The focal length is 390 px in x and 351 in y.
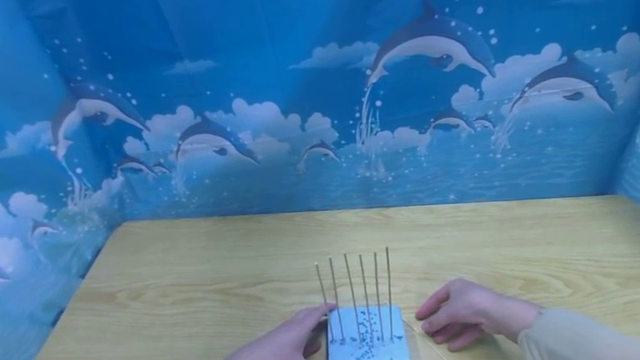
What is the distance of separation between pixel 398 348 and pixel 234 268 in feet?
1.03

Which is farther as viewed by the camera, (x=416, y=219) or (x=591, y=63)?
(x=416, y=219)

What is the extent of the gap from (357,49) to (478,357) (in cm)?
49.8

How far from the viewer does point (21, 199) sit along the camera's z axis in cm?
57.5

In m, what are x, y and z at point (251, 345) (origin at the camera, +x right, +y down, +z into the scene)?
(-0.082, 0.220, 0.472)

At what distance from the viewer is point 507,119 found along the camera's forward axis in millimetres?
657

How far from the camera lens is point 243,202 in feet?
2.50

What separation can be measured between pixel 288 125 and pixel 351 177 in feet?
0.54

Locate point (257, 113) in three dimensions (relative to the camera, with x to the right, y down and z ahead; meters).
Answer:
(-0.103, -0.122, 0.629)

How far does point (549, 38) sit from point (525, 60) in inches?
1.72

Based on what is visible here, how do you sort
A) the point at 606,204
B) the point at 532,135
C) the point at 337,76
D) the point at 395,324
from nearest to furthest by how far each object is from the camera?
1. the point at 395,324
2. the point at 337,76
3. the point at 532,135
4. the point at 606,204

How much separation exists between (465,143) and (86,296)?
2.337 feet

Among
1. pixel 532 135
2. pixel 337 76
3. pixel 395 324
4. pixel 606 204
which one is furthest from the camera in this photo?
pixel 606 204

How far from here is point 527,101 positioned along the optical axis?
0.64 metres

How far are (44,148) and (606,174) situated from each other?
0.97m

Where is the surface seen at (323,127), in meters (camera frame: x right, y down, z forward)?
(0.006, -0.099, 0.655)

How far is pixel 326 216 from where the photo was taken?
0.76 meters

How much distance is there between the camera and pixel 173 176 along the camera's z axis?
72.8cm

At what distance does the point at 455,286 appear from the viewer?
1.750ft

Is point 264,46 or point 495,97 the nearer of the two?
point 264,46

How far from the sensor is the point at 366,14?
53.9cm

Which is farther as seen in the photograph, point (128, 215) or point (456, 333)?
point (128, 215)

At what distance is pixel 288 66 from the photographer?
0.58 metres
